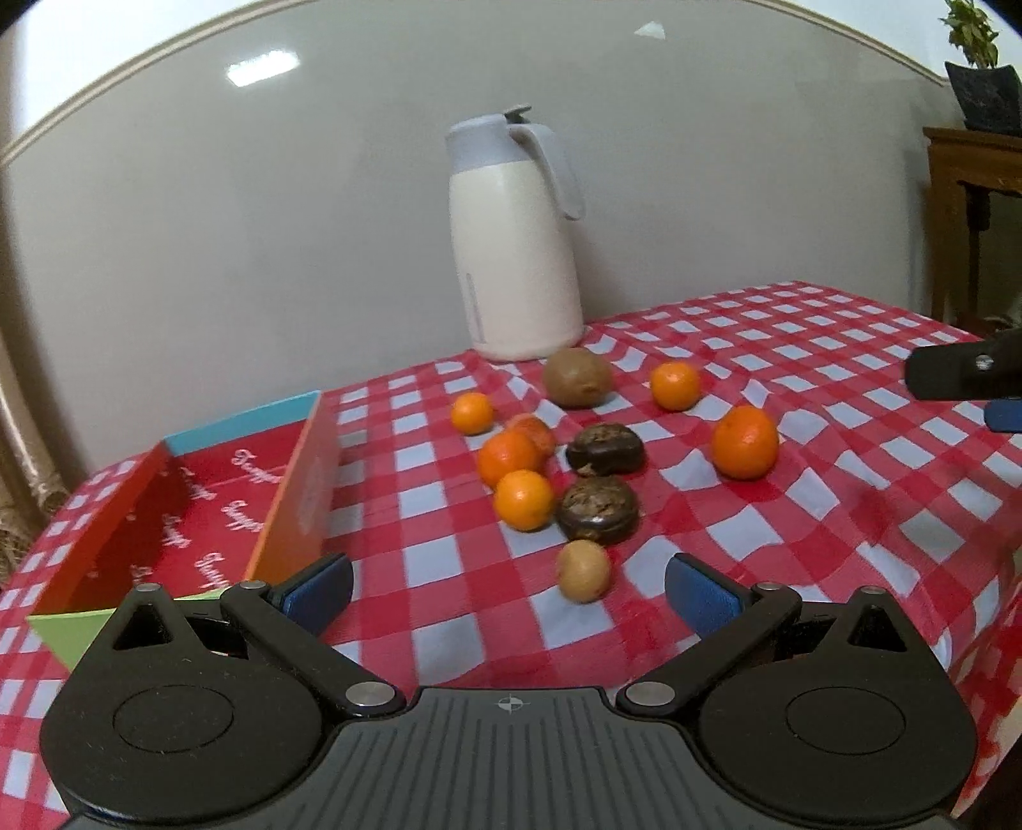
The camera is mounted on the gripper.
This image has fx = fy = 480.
### Which would a tape measure from the camera show a smaller reading for, the brown kiwi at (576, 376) or the small round tan fruit at (583, 563)?
the small round tan fruit

### Which side of the image, left or right, is nearer to the cloth at (885, 488)?
right

### In a y-up frame laid over the photo, is the y component of the offset vector from the brown kiwi toward the small round tan fruit at (583, 563) positive or negative?
negative

### Is this statement false or true: the brown kiwi is larger than the small round tan fruit at (583, 563) in real life?
true

### Suppose a life-size photo of the brown kiwi is scaled to the real-world size of the small round tan fruit at (583, 563). Does it get reduced?
yes

